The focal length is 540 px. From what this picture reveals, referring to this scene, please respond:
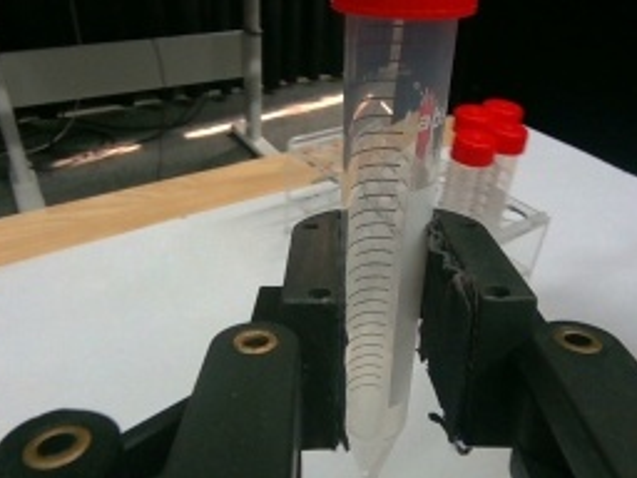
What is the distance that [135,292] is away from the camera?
1.114ft

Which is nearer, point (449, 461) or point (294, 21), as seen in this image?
point (449, 461)

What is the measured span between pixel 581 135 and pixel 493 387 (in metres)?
1.247

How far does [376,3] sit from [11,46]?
202.4 centimetres

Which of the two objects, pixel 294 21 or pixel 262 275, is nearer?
pixel 262 275

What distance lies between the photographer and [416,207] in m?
0.079

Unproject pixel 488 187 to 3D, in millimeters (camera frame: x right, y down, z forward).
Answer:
(84, -25, 264)

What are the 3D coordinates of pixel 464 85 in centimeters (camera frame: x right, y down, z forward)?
(40.1, -42.0, 147.3)

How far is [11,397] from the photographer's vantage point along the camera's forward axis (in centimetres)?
27.0

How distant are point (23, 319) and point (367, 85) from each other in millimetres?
308

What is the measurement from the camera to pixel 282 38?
2.282 metres

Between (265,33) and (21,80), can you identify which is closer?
(21,80)

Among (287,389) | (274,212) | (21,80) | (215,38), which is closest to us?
(287,389)

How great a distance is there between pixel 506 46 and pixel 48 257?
4.061 ft

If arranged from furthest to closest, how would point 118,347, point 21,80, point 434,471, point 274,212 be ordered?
point 21,80 > point 274,212 > point 118,347 > point 434,471

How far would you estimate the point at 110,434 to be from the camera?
0.061 meters

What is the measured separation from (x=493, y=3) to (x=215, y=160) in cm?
98.0

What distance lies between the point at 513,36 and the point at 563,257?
3.462 feet

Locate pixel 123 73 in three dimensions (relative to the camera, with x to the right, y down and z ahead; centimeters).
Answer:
(-57.8, -49.1, 161.6)

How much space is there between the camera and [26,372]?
284 millimetres

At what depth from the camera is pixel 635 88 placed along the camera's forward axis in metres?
1.018

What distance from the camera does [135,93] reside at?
2115 mm

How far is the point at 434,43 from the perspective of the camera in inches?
2.67
